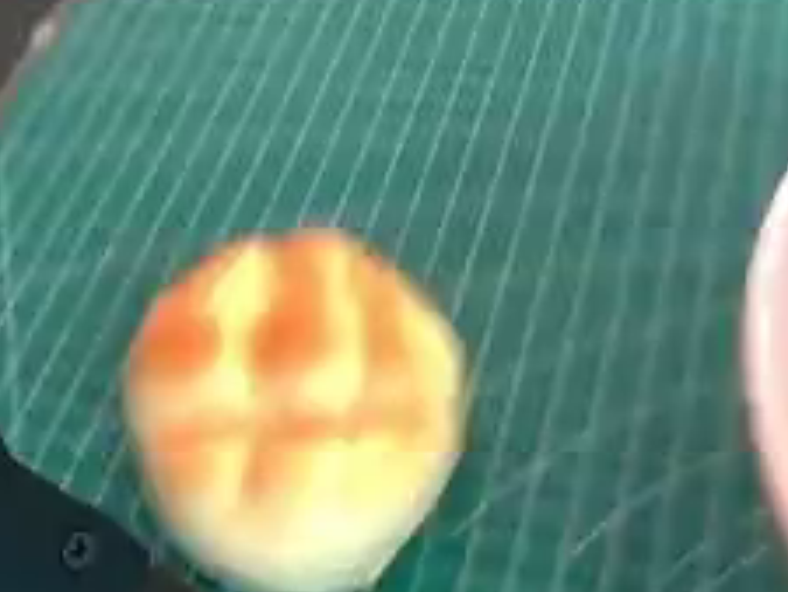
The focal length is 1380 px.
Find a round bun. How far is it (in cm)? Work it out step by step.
Pixel: (295, 411)
Endpoints: (180, 549), (397, 269)
Size in pixels = sqrt((397 - 180)^2 + (549 - 269)^2) = 354 px
True size ≈ 7.7 cm
Distance from the camera = focal length * true size / size in pixels = 1380 * 7.7 / 354 = 30.0 cm
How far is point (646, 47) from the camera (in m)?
0.407
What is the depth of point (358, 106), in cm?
40.8
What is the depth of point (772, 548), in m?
0.291
